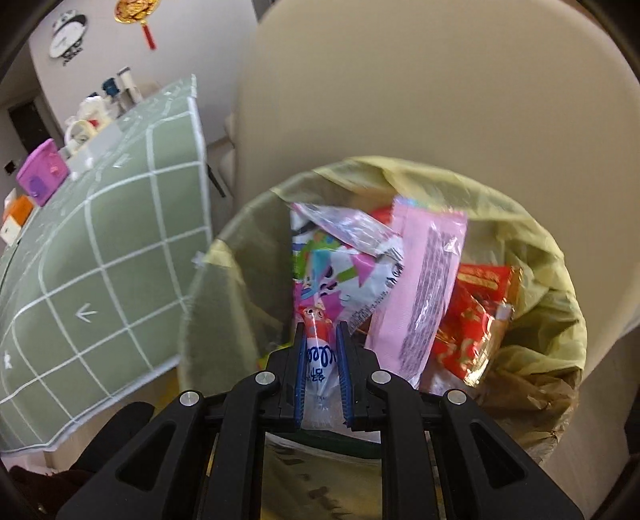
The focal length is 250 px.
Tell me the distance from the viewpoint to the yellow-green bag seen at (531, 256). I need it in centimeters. ~10.7 centimeters
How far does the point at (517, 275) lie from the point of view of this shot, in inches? ~3.8 inches
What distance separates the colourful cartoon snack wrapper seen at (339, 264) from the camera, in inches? ~4.1 inches
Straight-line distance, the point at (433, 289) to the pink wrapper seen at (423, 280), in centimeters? ~0.6 centimeters
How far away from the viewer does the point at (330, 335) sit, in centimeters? ~10.5 centimeters
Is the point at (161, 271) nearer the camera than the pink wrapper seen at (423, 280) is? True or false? False
